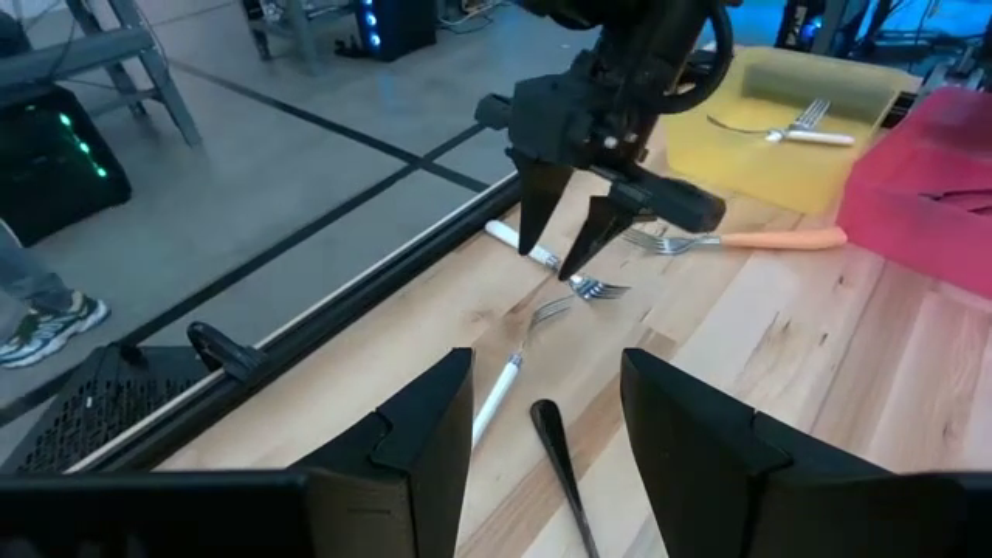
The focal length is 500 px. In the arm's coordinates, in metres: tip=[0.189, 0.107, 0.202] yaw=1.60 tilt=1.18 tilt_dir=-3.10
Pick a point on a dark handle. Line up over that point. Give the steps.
Dark handle: pixel (546, 416)
Where the gripper would land: below the picture
Offset right in the picture ≈ 0.011 m
Offset up in the picture ≈ 0.125 m
Picture right, in the arm's axes = (cos(yaw), sin(yaw)) = (cos(1.60), sin(1.60)) = (-0.029, 1.000)
Picture up, in the arm's axes = (-sin(yaw), cos(yaw)) = (-1.000, -0.029)
Move = offset right × picture right + offset up × picture up = 0.011 × (-0.029, 1.000) + 0.125 × (-1.000, -0.029) = (-0.125, 0.007) m
Goal = tip + move = (0.189, 0.107) + (-0.125, 0.007) = (0.064, 0.114) m
Distance to move = √((-0.125)² + 0.007²) = 0.125 m
Lined up before moving (within 0.02 m)? 0.125 ≥ 0.02, so no
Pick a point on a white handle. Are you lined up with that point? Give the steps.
White handle: pixel (501, 231)
Where the gripper would land: below the picture
Offset right in the picture ≈ -0.019 m
Offset up in the picture ≈ 0.329 m
Picture right, in the arm's axes = (cos(yaw), sin(yaw)) = (cos(1.60), sin(1.60)) = (-0.029, 1.000)
Picture up, in the arm's axes = (-sin(yaw), cos(yaw)) = (-1.000, -0.029)
Move = offset right × picture right + offset up × picture up = -0.019 × (-0.029, 1.000) + 0.329 × (-1.000, -0.029) = (-0.328, -0.029) m
Goal = tip + move = (0.189, 0.107) + (-0.328, -0.029) = (-0.139, 0.078) m
Distance to move = √((-0.328)² + (-0.029)²) = 0.329 m
Lined up (within 0.02 m)? 0.329 ≥ 0.02, so no
